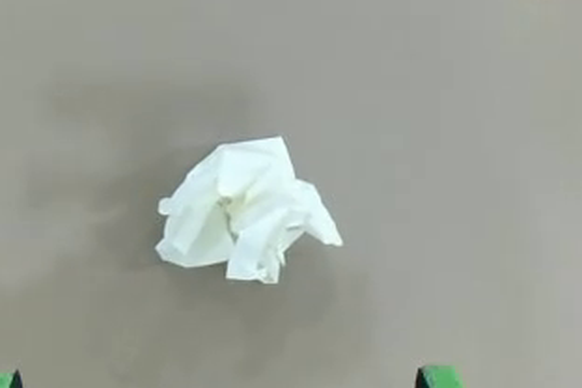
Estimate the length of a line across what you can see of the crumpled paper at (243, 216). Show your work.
Physical size ~ 6.1 cm
Opposite edges: (167, 262), (303, 181)
Size in the image = sqrt((303 - 167)**2 + (262 - 181)**2) = 158 px
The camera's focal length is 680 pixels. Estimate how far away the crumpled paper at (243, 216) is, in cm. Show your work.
Distance = focal length * physical size / size in the image = 680 * 6.1 / 158 = 26.3 cm
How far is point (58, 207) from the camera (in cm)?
26.0
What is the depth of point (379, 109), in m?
0.276
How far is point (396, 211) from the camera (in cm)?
27.6
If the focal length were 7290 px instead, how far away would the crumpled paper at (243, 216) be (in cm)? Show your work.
Distance = focal length * physical size / size in the image = 7290 * 6.1 / 158 = 281.4 cm
